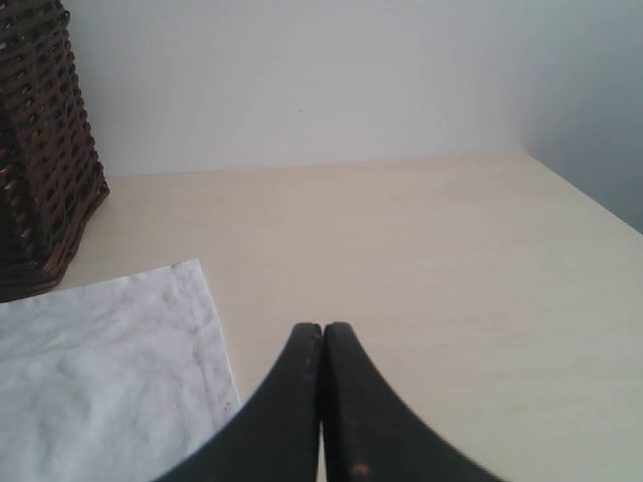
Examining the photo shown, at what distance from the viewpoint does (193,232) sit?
1.718ft

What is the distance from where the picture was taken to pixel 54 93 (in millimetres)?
435

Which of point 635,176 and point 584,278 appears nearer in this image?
point 584,278

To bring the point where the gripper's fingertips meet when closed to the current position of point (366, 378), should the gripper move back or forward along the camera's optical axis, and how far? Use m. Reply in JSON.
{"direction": "back", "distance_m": 0.031}

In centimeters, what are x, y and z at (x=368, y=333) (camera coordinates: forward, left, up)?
(39.4, -3.8, -8.9)

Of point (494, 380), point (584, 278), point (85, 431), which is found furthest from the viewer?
point (584, 278)

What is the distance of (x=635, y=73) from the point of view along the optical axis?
66.0cm

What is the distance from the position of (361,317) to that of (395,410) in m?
0.34

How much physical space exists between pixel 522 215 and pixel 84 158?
0.47m

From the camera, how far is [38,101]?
40.2cm

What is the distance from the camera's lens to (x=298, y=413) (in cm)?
7.8

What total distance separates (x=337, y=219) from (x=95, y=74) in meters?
0.31

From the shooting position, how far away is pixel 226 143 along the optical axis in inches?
24.80

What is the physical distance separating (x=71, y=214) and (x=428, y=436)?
46.5 centimetres

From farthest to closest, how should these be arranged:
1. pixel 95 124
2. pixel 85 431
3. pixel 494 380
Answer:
1. pixel 95 124
2. pixel 494 380
3. pixel 85 431

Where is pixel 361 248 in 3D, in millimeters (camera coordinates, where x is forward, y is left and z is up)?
(501, -41, -26)

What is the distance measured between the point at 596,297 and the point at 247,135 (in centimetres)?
42.3

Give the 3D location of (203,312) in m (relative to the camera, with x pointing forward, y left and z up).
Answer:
(0.412, 0.097, -0.075)

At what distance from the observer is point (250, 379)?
35.1 centimetres

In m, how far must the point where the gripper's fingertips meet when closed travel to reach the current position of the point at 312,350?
0.02

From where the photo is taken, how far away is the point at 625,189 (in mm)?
778

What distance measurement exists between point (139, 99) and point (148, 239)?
0.18m

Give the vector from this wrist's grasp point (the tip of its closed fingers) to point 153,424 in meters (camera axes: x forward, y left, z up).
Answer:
(0.197, 0.105, -0.096)

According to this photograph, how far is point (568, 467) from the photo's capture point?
298 mm

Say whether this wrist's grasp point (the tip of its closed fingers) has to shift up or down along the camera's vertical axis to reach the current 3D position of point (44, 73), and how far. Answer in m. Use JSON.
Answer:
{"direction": "up", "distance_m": 0.156}

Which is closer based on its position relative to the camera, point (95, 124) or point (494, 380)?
point (494, 380)

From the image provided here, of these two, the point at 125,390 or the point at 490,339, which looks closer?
the point at 125,390
